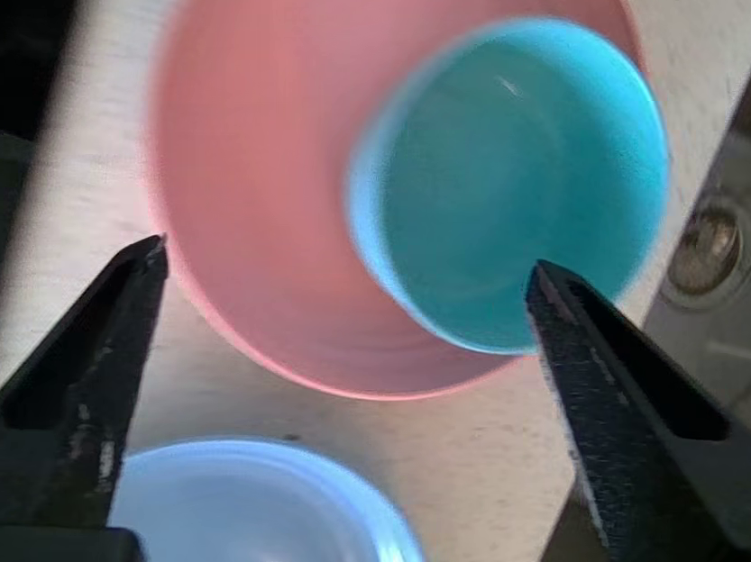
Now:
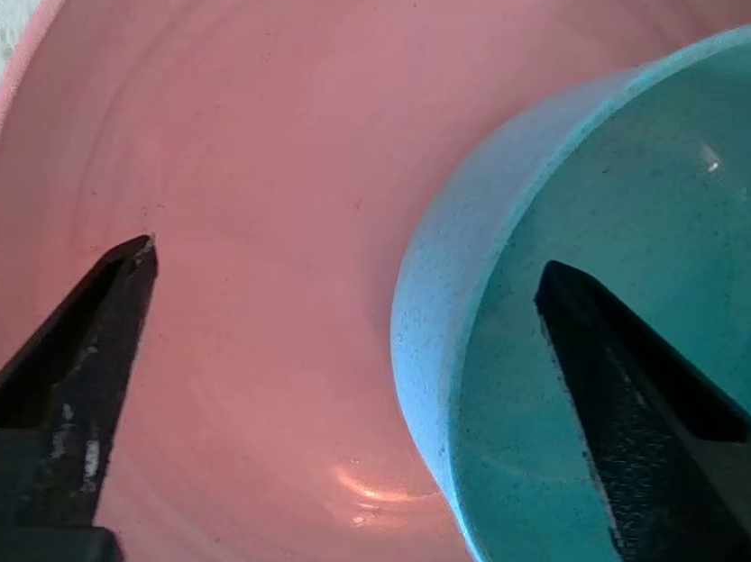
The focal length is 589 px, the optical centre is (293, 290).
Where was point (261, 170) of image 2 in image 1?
[295, 76]
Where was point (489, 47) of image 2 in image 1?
[419, 9]
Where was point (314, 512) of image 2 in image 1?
[327, 289]
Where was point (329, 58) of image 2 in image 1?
[332, 13]
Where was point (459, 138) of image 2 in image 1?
[404, 61]
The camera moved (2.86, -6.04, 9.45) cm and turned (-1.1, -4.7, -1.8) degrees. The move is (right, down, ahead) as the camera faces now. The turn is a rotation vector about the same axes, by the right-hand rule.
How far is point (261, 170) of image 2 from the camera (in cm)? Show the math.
In image 1: (295, 76)
Lens distortion: small
Without the rotation = (295, 76) rotated by (1.1, 4.7, 1.8) degrees = (351, 63)
Disparity in y = 63 - 170 = -107 px
Pixels from centre = 63 - 290 = -227 px
Depth = (focal length * move down - pixels from centre * move ahead) / disparity = (589 * (-6.04) - (-227) * 9.45) / (-107) = (-3557.56 - (-2145.15)) / (-107) = -1412.41 / (-107) = 13.2 cm
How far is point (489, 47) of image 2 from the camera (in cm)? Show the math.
In image 1: (419, 9)
Lens distortion: small
Without the rotation = (419, 9) rotated by (1.1, 4.7, 1.8) degrees = (481, -6)
Disparity in y = -6 - 47 = -53 px
Pixels from centre = -6 - 290 = -296 px
Depth = (focal length * move down - pixels from centre * move ahead) / disparity = (589 * (-6.04) - (-296) * 9.45) / (-53) = (-3557.56 - (-2797.2)) / (-53) = -760.36 / (-53) = 14.3 cm
